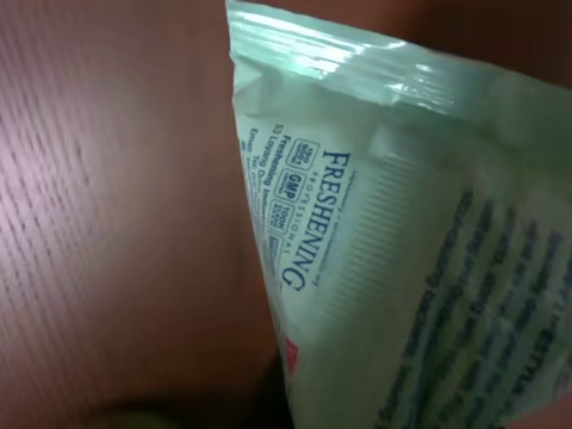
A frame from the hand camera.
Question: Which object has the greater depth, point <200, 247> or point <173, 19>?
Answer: Point <200, 247>, it's more distant.

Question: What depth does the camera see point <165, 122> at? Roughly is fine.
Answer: Looks like 16 centimetres.

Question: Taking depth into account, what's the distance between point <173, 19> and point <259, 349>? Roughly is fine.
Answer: ~15 centimetres

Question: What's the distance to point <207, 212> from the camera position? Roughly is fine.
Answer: Looks like 17 centimetres.

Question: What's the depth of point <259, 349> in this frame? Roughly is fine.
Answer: 19 centimetres.

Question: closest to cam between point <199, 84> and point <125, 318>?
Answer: It's point <199, 84>.

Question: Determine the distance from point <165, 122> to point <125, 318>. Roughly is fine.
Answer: My estimate is 9 centimetres.

